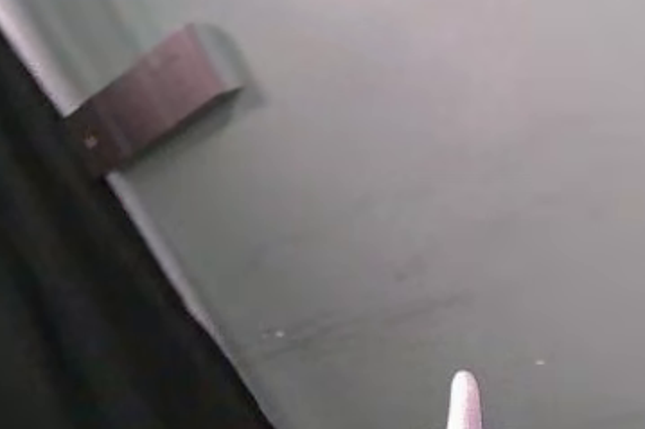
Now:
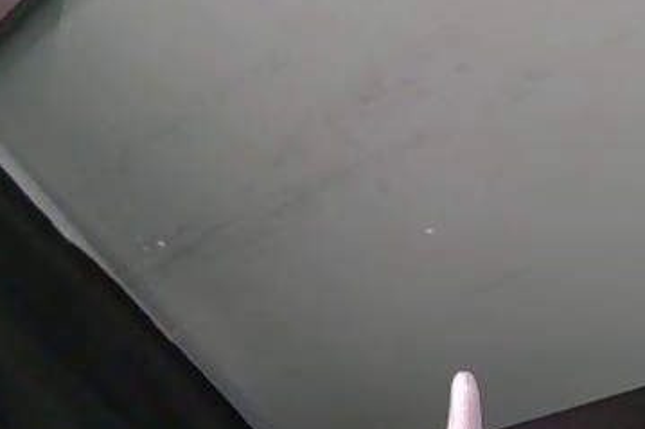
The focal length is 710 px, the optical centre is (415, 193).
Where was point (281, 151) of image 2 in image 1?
[406, 269]
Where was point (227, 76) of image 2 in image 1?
[368, 195]
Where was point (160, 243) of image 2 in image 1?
[279, 333]
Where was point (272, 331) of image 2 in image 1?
out of view
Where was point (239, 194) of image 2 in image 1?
[360, 301]
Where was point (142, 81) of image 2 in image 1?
[289, 188]
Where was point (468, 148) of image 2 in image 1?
[586, 292]
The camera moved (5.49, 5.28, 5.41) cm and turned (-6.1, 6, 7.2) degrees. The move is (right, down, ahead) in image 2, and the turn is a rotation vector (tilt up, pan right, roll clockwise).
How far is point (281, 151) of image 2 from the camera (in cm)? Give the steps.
Same point in image 1: (406, 269)
Lens distortion: small
Corrected for the turn = (406, 269) rotated by (6.1, -6, -7.2) degrees = (337, 199)
Disparity in x = 337 − 281 = 56 px
Pixels from centre = 337 − 415 = -78 px
Depth = (focal length × move right − pixels from centre × move ahead) / disparity = (710 × 5.49 − (-78) × 5.41) / 56 = (3897.9 − (-421.98)) / 56 = 4319.88 / 56 = 77.1 cm
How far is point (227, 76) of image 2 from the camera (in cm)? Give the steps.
Same point in image 1: (368, 195)
Lens distortion: small
Corrected for the turn = (368, 195) rotated by (6.1, -6, -7.2) degrees = (288, 130)
Disparity in x = 288 − 227 = 61 px
Pixels from centre = 288 − 415 = -127 px
Depth = (focal length × move right − pixels from centre × move ahead) / disparity = (710 × 5.49 − (-127) × 5.41) / 61 = (3897.9 − (-687.07)) / 61 = 4584.97 / 61 = 75.2 cm
